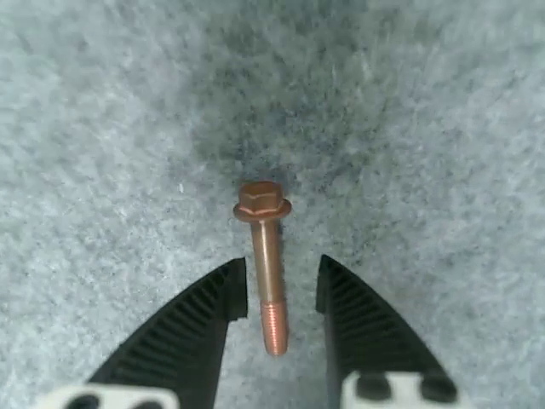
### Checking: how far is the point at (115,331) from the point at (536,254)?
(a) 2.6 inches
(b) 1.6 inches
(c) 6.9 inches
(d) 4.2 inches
(c) 6.9 inches

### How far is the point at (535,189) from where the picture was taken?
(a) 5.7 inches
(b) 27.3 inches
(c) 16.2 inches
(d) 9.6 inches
(a) 5.7 inches

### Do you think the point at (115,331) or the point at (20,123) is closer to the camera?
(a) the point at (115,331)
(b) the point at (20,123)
(b) the point at (20,123)

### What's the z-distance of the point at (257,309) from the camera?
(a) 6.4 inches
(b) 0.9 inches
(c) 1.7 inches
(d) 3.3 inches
(a) 6.4 inches

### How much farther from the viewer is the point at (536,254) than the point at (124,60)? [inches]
0.9 inches

